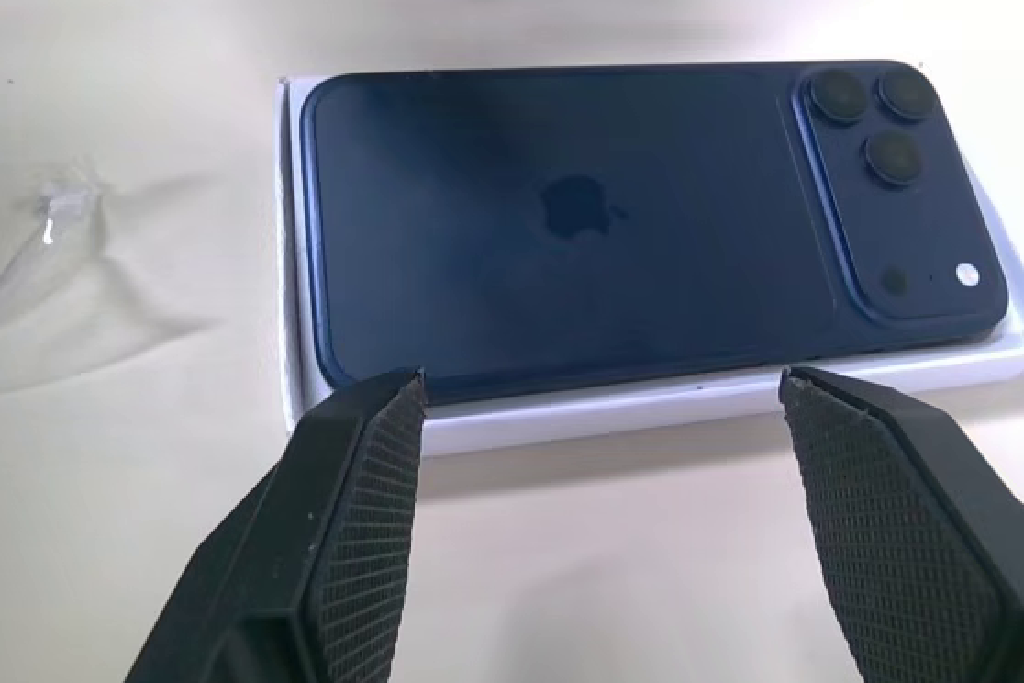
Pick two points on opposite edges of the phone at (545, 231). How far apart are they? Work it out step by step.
Physical size ≈ 15.2 cm
Edges: (308, 243), (979, 211)
Size in pixels = sqrt((979 - 308)^2 + (243 - 211)^2) = 672 px
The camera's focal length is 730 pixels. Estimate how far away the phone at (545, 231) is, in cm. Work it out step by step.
Depth = focal length * physical size / size in pixels = 730 * 15.2 / 672 = 16.5 cm
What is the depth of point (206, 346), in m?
0.16
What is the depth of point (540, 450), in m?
0.15
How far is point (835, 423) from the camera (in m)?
0.09
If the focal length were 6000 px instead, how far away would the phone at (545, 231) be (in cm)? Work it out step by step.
Depth = focal length * physical size / size in pixels = 6000 * 15.2 / 672 = 135.7 cm
